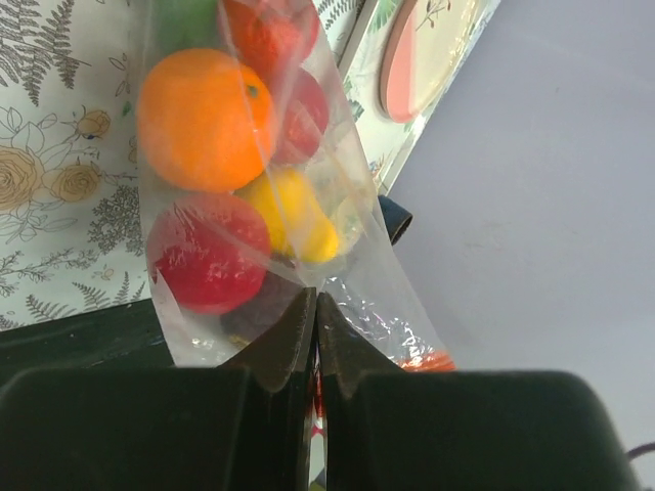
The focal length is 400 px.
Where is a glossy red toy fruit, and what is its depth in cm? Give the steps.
Location: (208, 244)
Opposite edges: (208, 194), (208, 313)
Size in the image = 313 − 194 = 119 px
Actual size ≈ 6.1 cm
Depth = focal length × actual size / size in the image = 400 × 6.1 / 119 = 20.5 cm
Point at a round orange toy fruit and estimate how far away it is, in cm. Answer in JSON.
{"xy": [206, 112], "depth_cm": 19.4}
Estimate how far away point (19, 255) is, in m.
0.245
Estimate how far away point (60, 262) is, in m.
0.272
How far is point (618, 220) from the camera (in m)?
0.652
